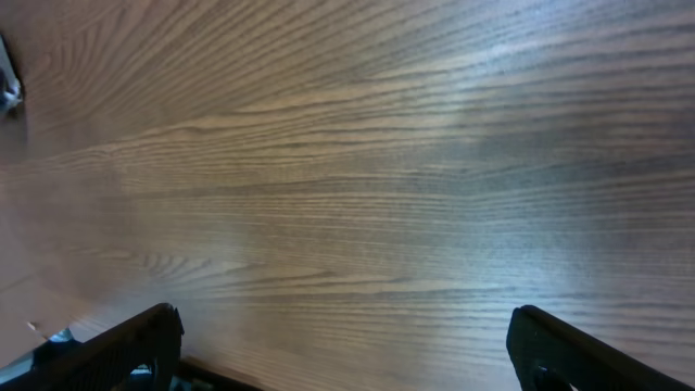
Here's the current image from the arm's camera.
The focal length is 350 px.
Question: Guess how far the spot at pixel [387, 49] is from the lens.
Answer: about 23.6 cm

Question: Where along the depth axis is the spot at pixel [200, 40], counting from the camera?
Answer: about 31.2 cm

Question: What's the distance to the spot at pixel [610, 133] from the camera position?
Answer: about 19.3 cm

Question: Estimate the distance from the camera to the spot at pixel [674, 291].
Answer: about 20.5 cm

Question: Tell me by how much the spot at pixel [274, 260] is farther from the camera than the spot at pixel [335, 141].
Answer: about 8.9 cm

